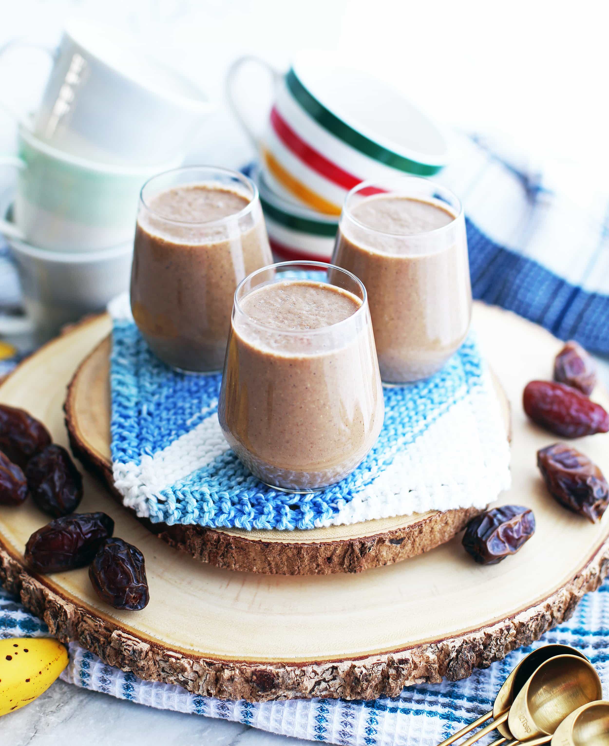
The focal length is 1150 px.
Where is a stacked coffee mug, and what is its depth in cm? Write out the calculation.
Pixel: (329, 147)
Opposite edges: (266, 226), (386, 84)
Size in the image = √((386 − 266)² + (226 − 84)²) = 186 px
True size ≈ 11.2 cm
Distance from the camera = focal length × true size ÷ size in the image = 1150 × 11.2 ÷ 186 = 69.2 cm
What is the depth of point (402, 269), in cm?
55.1
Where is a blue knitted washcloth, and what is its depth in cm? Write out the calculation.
Pixel: (227, 495)
Opposite edges: (113, 441), (507, 456)
Size in the image = √((507 − 113)² + (456 − 441)²) = 394 px
True size ≈ 18.7 cm
Distance from the camera = focal length × true size ÷ size in the image = 1150 × 18.7 ÷ 394 = 54.6 cm
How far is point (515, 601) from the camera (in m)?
0.518
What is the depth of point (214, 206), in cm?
58.2
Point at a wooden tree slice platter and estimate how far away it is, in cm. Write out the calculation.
Pixel: (242, 542)
Opposite edges: (69, 428), (427, 551)
Size in the image = √((427 − 69)² + (551 − 428)²) = 379 px
True size ≈ 17.0 cm
Distance from the camera = focal length × true size ÷ size in the image = 1150 × 17.0 ÷ 379 = 51.6 cm
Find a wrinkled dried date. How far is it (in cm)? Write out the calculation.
Pixel: (68, 542)
Opposite edges: (26, 561), (113, 521)
Size in the image = √((113 − 26)² + (561 − 521)²) = 96 px
True size ≈ 4.3 cm
Distance from the camera = focal length × true size ÷ size in the image = 1150 × 4.3 ÷ 96 = 51.5 cm
